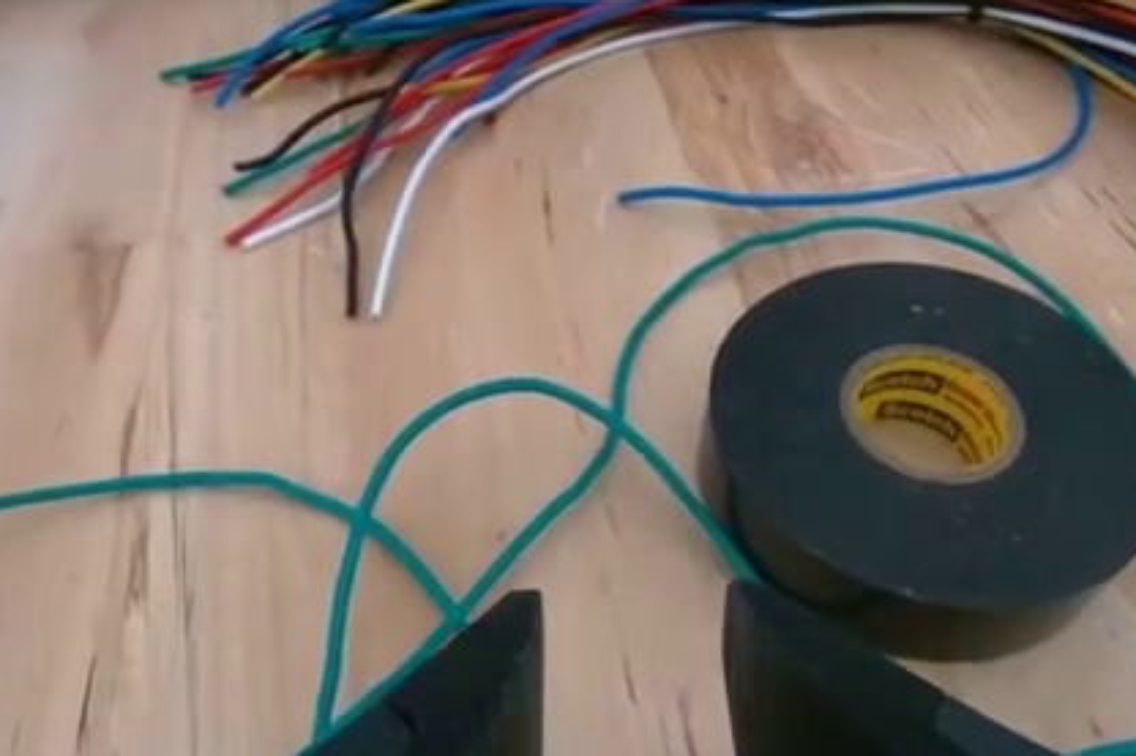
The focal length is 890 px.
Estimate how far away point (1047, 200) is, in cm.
21.4
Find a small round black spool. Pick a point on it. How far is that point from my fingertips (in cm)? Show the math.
Where the fingertips would meet: at (646, 627), depth: about 11.0 cm
Small round black spool: at (954, 549), depth: about 13.7 cm
Ahead = object depth - fingertip depth = 13.7 - 11.0 = 2.7 cm
Right of the fingertips: about 5.1 cm
Down from the fingertips: about -0.7 cm
Straight-line distance = sqrt(ahead^2 + right^2 + down^2) = sqrt(2.7^2 + 5.1^2 + (-0.7)^2) = 5.8 cm
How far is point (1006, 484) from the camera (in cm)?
14.4
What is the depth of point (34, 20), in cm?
27.9
